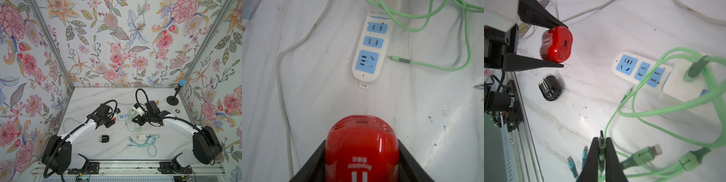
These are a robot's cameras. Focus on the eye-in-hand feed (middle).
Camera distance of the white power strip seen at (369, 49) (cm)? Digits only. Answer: 17.4
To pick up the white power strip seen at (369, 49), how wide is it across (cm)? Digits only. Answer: 4.9
